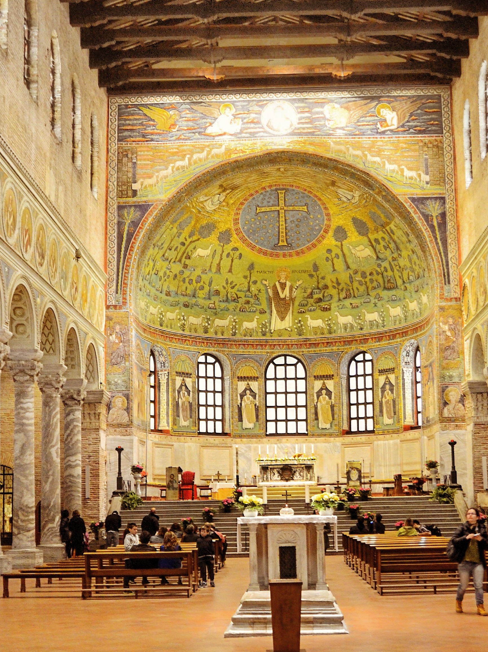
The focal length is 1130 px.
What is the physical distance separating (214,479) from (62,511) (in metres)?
11.4

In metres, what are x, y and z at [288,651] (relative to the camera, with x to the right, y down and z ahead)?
(0.42, 3.04, 10.62)

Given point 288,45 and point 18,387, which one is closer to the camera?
point 18,387

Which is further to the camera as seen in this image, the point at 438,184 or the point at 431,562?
the point at 438,184

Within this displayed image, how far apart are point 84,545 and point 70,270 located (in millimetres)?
8248

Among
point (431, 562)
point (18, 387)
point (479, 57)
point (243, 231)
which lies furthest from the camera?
point (243, 231)

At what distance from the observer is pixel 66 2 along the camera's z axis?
32.3m

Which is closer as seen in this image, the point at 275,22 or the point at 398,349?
the point at 275,22

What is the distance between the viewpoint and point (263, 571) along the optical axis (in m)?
16.2

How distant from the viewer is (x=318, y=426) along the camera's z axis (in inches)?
1910

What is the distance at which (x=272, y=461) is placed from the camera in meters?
44.7

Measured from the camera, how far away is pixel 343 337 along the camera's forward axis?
158 ft

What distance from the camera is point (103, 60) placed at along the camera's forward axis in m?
37.8

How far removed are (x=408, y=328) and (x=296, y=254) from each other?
5.61 m

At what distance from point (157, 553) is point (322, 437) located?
89.9 ft

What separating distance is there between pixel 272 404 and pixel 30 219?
22869mm

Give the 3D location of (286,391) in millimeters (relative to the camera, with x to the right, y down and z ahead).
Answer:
(1862, 2832, 49239)

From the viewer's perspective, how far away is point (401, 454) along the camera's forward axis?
45.0 meters

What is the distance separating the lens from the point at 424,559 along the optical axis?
20.9 metres

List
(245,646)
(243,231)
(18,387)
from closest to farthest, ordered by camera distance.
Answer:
1. (245,646)
2. (18,387)
3. (243,231)

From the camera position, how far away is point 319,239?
150 feet

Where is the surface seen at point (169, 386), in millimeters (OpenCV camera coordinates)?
(-2988, 2422, 45690)

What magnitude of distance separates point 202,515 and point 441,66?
58.2 ft
